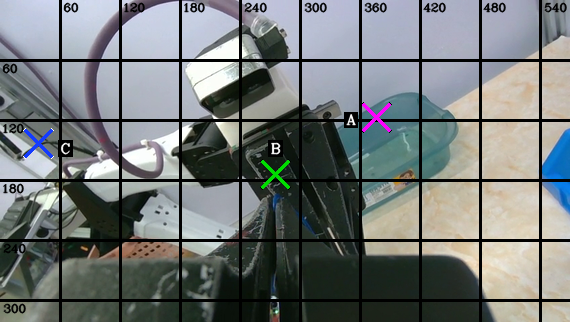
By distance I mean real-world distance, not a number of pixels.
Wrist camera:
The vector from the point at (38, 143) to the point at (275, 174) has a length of 694 millimetres.
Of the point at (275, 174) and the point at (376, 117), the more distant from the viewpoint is the point at (376, 117).
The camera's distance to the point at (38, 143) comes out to 627 millimetres.
